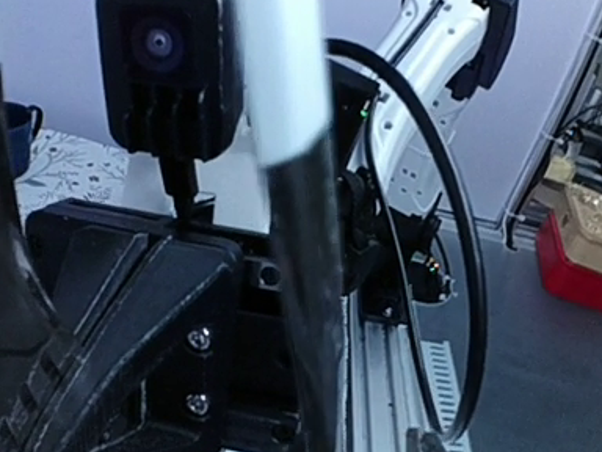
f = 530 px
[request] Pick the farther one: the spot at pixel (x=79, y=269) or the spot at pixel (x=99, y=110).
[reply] The spot at pixel (x=99, y=110).
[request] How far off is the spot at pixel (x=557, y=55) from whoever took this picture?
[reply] 739 mm.
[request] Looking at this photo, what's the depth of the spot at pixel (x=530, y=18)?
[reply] 710 mm.
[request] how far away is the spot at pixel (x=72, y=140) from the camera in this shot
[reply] 819 mm.
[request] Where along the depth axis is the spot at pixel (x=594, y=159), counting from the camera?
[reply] 1333 mm.
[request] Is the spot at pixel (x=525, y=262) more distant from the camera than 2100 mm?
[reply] No.
